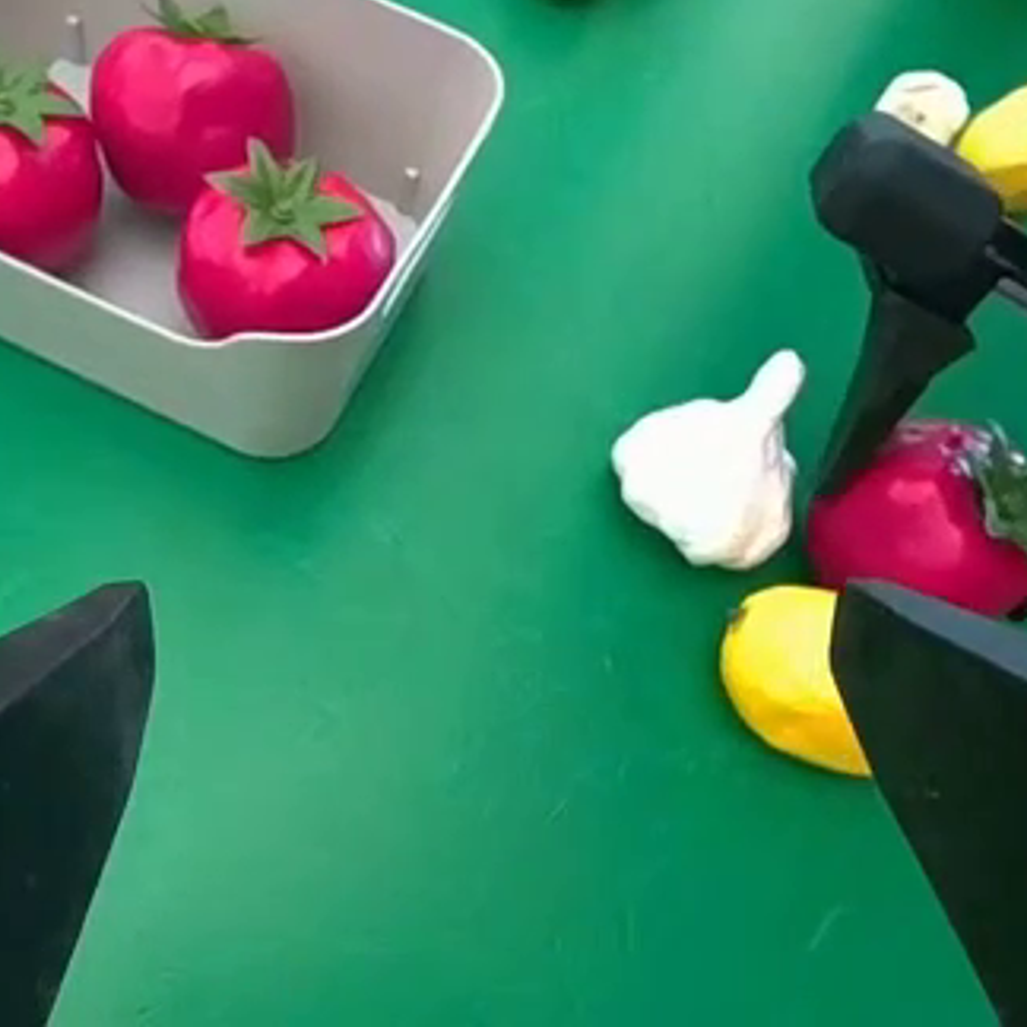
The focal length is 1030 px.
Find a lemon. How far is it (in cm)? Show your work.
Location: (781, 629)
Endpoints: (769, 587), (801, 759)
Size in the image = sqrt((801 - 769)^2 + (759 - 587)^2) = 175 px
Physical size: about 5.1 cm
Depth = focal length * physical size / size in the image = 1030 * 5.1 / 175 = 30.0 cm
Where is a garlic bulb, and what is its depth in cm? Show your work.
Location: (702, 458)
Endpoints: (698, 401), (770, 553)
Size in the image = sqrt((770 - 698)^2 + (553 - 401)^2) = 168 px
Physical size: about 5.4 cm
Depth = focal length * physical size / size in the image = 1030 * 5.4 / 168 = 33.1 cm
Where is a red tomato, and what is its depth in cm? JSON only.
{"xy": [936, 524], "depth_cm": 29.8}
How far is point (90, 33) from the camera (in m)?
0.391
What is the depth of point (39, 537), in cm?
31.6
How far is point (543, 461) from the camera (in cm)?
35.8
